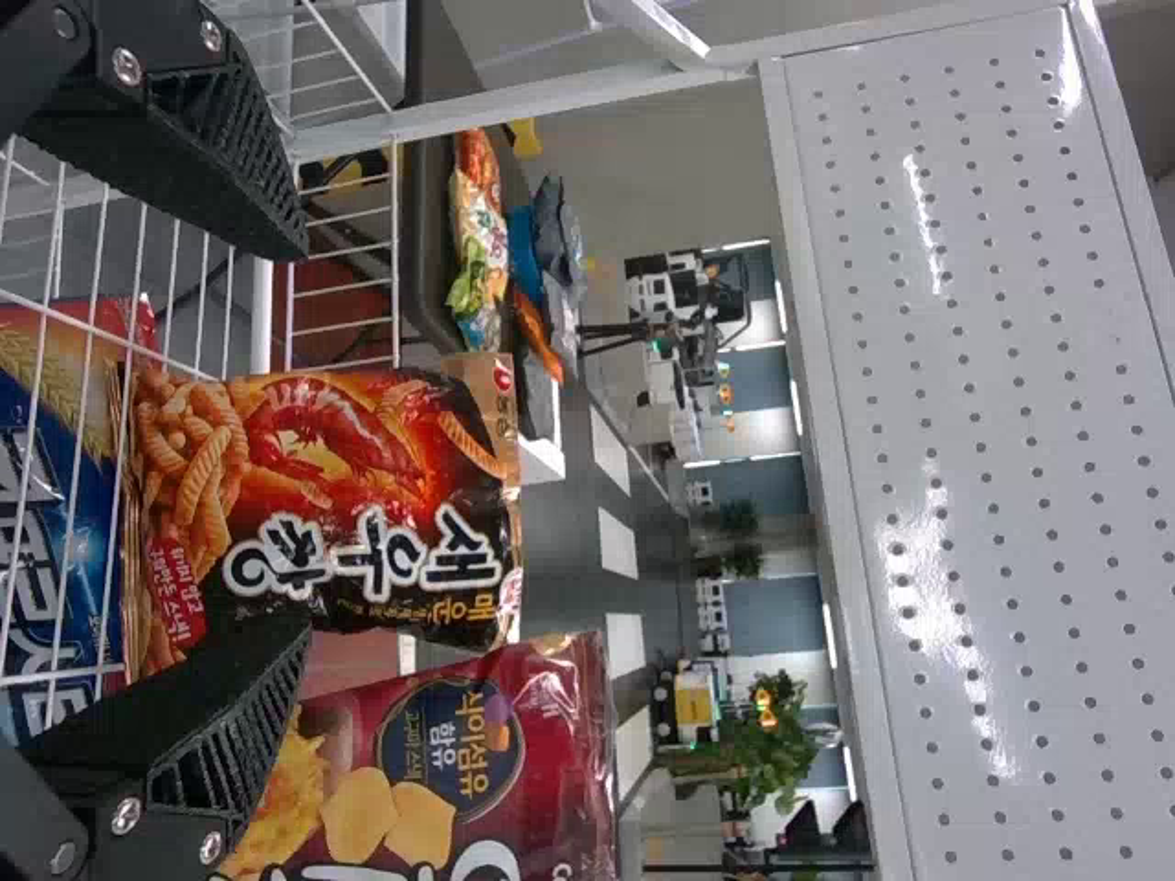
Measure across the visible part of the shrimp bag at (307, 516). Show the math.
Real size ≈ 18.6 cm
Opposite edges: (123, 524), (516, 509)
Size in pixels = √((516 - 123)² + (524 - 509)²) = 393 px
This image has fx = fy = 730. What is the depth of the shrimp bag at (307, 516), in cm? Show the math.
Depth = focal length · real size / size in pixels = 730 · 18.6 / 393 = 34.5 cm
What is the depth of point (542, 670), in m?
0.36
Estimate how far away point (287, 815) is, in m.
0.32
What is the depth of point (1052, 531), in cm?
34.7
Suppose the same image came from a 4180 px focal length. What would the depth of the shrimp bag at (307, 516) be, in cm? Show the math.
Depth = focal length · real size / size in pixels = 4180 · 18.6 / 393 = 197.8 cm
